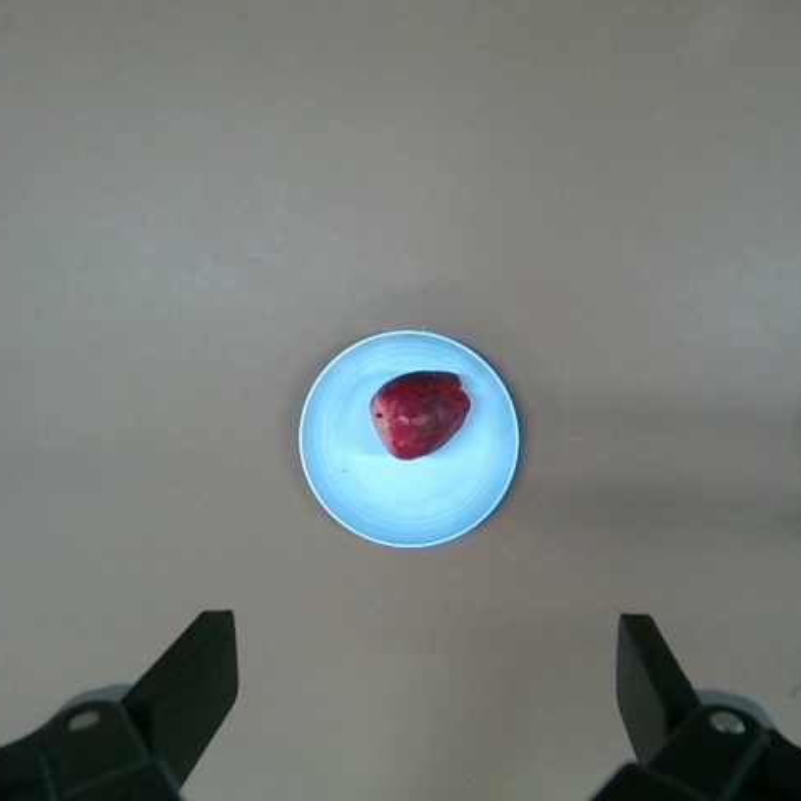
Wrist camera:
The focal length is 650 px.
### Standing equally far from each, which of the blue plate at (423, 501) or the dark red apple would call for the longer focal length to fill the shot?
The dark red apple

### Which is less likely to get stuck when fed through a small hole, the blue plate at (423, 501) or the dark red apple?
The dark red apple

